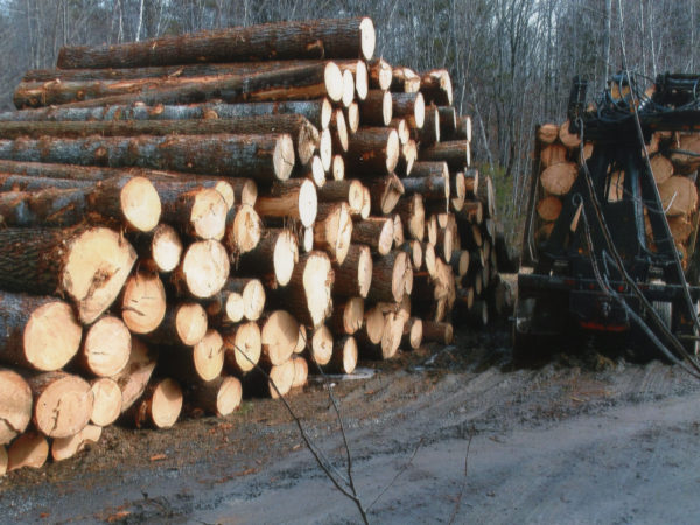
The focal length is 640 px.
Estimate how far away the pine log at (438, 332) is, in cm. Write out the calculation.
Edges: (423, 332), (453, 332)
Actual span ~ 35.9 cm
Span in pixels = 453 - 423 = 30 px
Distance from the camera = focal length * actual span / span in pixels = 640 * 35.9 / 30 = 765.9 cm
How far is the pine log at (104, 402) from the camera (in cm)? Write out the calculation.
Edges: (107, 378), (105, 426)
Actual span ~ 30.1 cm
Span in pixels = sqrt((107 - 105)**2 + (426 - 378)**2) = 48 px
Distance from the camera = focal length * actual span / span in pixels = 640 * 30.1 / 48 = 401.3 cm
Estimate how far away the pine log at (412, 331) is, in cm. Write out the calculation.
Edges: (415, 317), (411, 350)
Actual span ~ 37.8 cm
Span in pixels = sqrt((415 - 411)**2 + (350 - 317)**2) = 33 px
Distance from the camera = focal length * actual span / span in pixels = 640 * 37.8 / 33 = 733.1 cm
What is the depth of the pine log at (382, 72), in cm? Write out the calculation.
Edges: (380, 58), (380, 89)
Actual span ~ 33.1 cm
Span in pixels = 89 - 58 = 31 px
Distance from the camera = focal length * actual span / span in pixels = 640 * 33.1 / 31 = 683.4 cm
